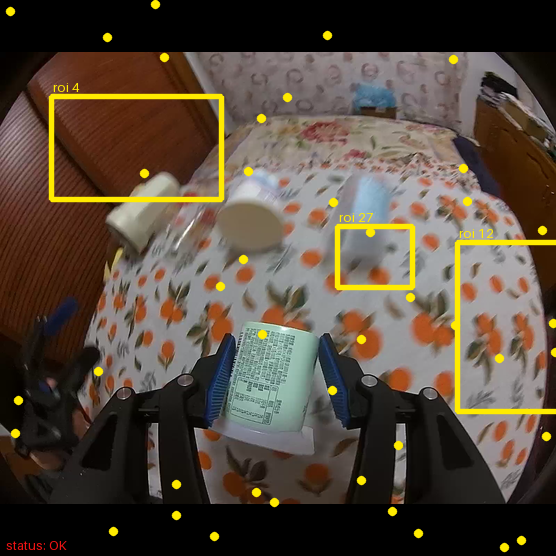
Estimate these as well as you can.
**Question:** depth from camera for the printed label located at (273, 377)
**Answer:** 3.7 in

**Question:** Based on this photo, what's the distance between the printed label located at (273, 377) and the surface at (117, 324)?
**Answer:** 11.6 in

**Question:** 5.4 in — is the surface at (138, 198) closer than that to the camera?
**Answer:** nope

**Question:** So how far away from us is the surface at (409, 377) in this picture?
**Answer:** 5.4 in

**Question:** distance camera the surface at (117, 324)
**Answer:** 10.3 in

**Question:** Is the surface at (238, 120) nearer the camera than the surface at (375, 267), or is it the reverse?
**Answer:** the surface at (375, 267)

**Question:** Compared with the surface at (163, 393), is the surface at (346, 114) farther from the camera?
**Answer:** yep

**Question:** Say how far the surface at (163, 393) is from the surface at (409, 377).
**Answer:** 6.7 in

